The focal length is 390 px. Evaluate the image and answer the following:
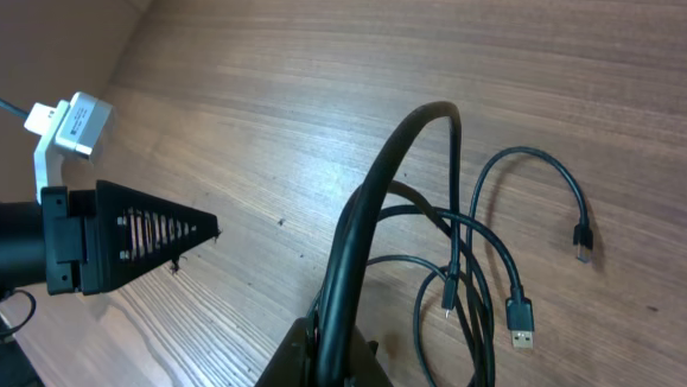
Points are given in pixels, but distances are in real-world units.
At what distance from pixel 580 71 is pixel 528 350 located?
270mm

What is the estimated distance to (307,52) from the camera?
55.7 centimetres

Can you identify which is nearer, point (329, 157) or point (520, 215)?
point (520, 215)

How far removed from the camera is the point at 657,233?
0.323 m

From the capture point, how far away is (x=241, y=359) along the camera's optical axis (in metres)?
0.457

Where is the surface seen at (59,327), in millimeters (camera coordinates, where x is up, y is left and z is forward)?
(-228, 483, 627)

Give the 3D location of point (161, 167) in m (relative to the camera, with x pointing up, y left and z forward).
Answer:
(0.042, 0.303, 0.628)

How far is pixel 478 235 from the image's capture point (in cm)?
38.2

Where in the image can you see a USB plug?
(521, 322)

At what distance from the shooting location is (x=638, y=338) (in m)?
0.308

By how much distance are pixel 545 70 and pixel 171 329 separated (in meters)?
0.556

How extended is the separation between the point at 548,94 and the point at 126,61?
0.784m

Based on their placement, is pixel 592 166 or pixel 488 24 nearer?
pixel 592 166

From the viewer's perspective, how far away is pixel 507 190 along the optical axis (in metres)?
0.383

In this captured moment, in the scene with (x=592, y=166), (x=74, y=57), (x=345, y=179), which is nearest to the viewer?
(x=592, y=166)

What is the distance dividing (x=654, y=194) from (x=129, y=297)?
0.655 metres

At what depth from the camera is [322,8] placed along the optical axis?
1.871ft

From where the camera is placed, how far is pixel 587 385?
1.027ft
